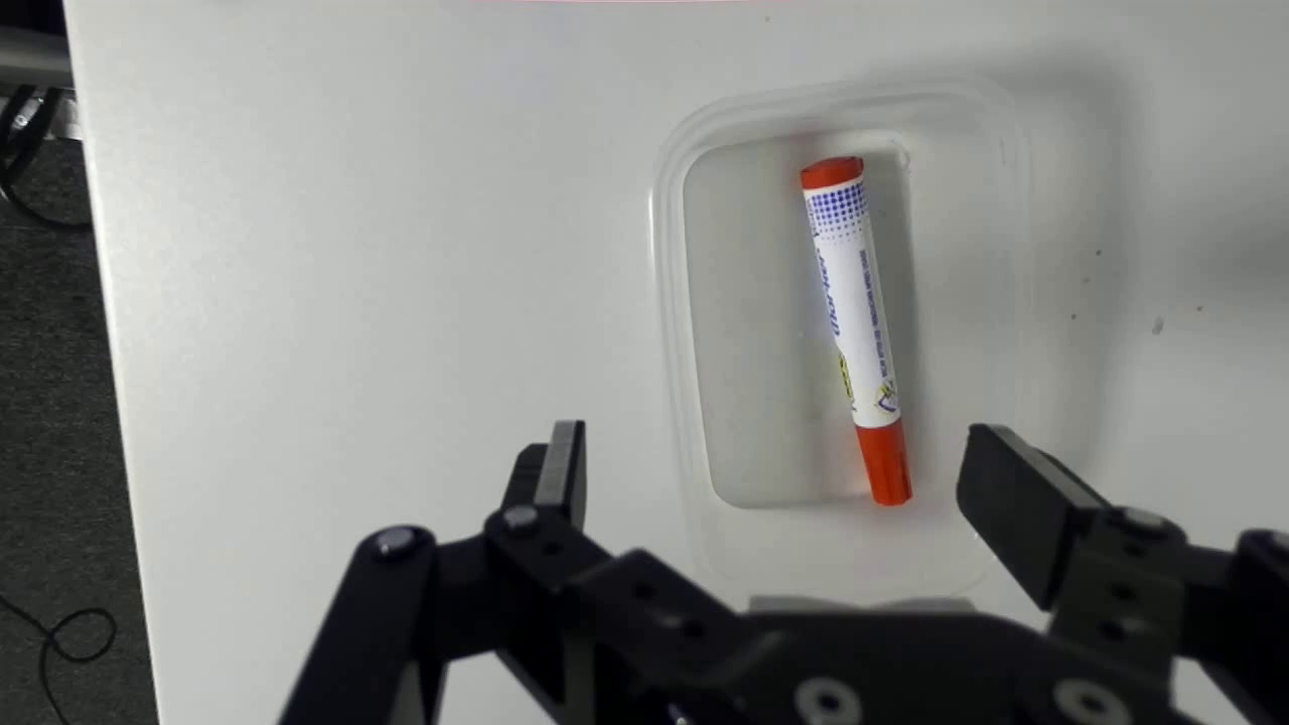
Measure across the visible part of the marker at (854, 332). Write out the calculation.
Physical size ≈ 1.9 cm
Edges: (833, 336), (887, 328)
Size in pixels = √((887 − 833)² + (336 − 328)²) = 55 px
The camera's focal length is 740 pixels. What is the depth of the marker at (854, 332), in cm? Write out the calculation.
Depth = focal length × physical size / size in pixels = 740 × 1.9 / 55 = 25.6 cm
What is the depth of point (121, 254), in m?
0.258
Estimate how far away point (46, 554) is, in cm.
108.8
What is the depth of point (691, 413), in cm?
28.5
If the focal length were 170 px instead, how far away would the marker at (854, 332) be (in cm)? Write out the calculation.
Depth = focal length × physical size / size in pixels = 170 × 1.9 / 55 = 5.9 cm
